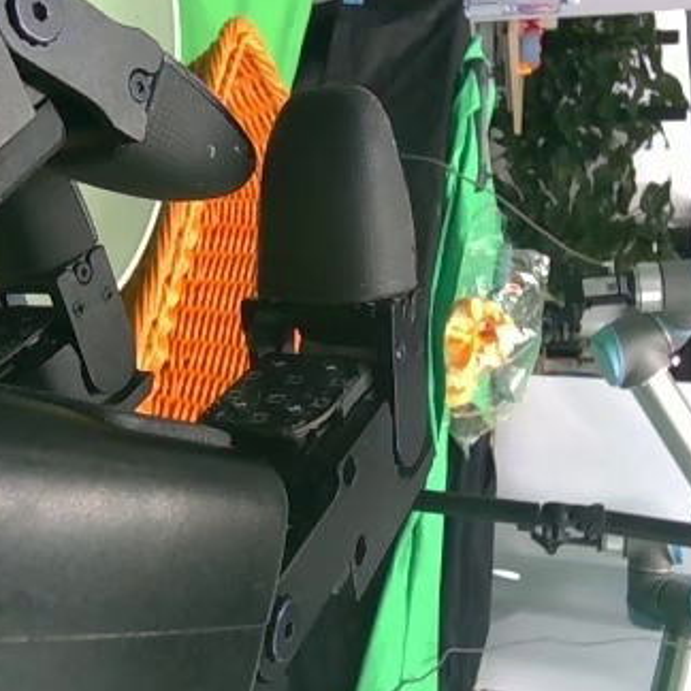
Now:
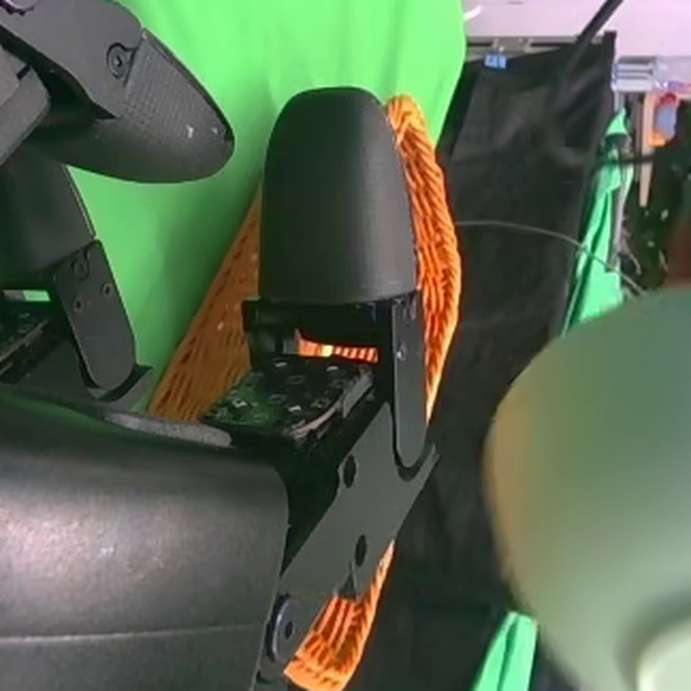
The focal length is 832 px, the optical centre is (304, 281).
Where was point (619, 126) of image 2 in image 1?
[476, 52]
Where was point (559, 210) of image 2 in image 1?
[426, 135]
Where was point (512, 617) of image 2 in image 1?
[417, 518]
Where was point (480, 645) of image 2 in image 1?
[389, 546]
